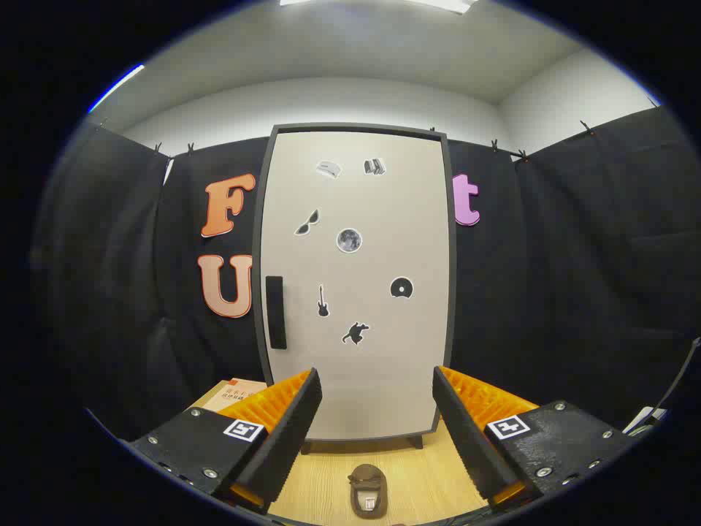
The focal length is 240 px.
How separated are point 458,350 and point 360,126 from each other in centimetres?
105.9

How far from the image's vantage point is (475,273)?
959 millimetres

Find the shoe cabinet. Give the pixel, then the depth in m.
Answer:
(354, 285), 0.412 m

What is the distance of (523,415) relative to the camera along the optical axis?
0.058 metres

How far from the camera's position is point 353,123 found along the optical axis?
42.6cm

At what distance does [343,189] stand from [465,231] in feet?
2.472

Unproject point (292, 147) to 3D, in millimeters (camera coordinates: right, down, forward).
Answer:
(-121, -263, 419)

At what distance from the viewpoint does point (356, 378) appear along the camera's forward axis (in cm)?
40.5

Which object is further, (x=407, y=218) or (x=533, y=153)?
(x=533, y=153)

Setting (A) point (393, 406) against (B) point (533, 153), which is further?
(B) point (533, 153)

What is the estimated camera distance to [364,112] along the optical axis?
1120mm

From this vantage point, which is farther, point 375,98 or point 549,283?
point 375,98

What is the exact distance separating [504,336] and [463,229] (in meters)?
0.627

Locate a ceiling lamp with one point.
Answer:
(445,4)

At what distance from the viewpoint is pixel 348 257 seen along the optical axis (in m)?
0.414

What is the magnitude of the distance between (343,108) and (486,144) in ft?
2.889

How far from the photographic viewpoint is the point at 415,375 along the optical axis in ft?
1.339

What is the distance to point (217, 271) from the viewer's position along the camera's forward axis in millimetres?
975

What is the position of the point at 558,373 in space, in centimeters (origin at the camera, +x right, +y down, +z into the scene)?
(81.4, 50.4, 57.5)
